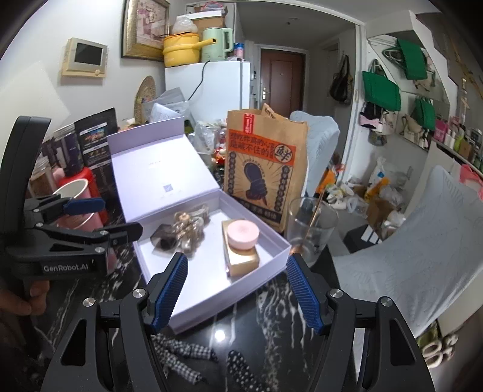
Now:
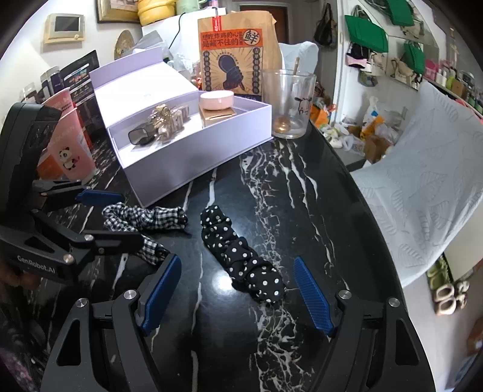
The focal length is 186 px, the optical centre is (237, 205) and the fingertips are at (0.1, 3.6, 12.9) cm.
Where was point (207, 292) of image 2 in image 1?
out of view
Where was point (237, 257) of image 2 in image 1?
[252, 390]
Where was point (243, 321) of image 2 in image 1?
out of view
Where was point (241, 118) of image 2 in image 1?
[263, 267]
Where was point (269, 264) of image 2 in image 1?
[270, 386]
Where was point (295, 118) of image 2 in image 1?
[309, 247]
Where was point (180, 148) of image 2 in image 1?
[210, 301]
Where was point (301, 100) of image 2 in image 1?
[319, 245]
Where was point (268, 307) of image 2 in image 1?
out of view
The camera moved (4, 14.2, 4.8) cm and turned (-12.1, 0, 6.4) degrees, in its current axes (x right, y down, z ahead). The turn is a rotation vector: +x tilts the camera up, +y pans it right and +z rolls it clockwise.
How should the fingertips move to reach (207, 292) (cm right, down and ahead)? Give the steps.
In image 1: out of view, so can't triangulate
Estimated depth ≈ 13.4 cm
Right of the camera ≈ -2.4 cm
Down from the camera ≈ 6.8 cm
Offset = (right, down, depth) − fingertips = (-2.4, 6.8, 13.4) − (0.1, 3.6, 12.9) = (-2.5, 3.2, 0.5) cm
If I closed now, would that point be between the fingertips? no
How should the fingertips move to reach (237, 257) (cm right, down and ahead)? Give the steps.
In image 1: (252, 390)
Lens distortion: too large to triangulate
Estimated depth ≈ 12.8 cm
Right of the camera = (x − centre x) × depth ÷ focal length = (237 − 237) × 12.8 ÷ 186 = 0.0 cm
Down from the camera = (y − centre y) × depth ÷ focal length = (257 − 205) × 12.8 ÷ 186 = 3.6 cm
Offset = (right, down, depth) − fingertips = (0.0, 3.6, 12.8) − (0.1, 3.6, 12.9) = (-0.1, 0.0, -0.1) cm
If I closed now, would that point be between the fingertips? yes
